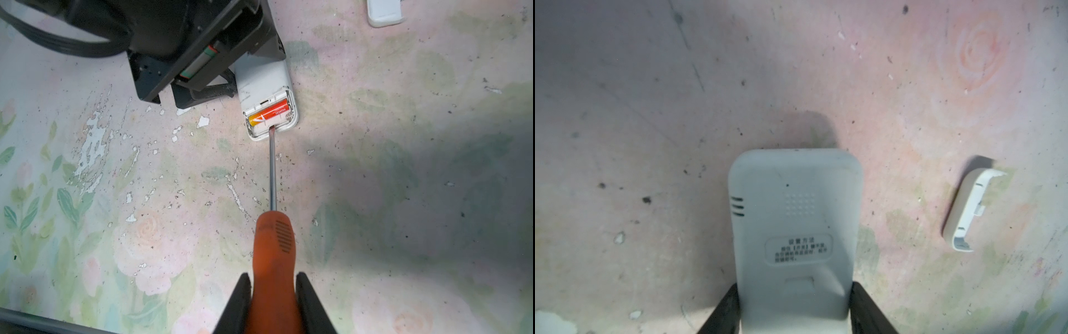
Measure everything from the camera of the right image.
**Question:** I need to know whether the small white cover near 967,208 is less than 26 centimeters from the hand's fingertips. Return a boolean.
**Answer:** true

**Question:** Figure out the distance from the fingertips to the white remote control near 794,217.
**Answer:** My estimate: 1.8 inches.

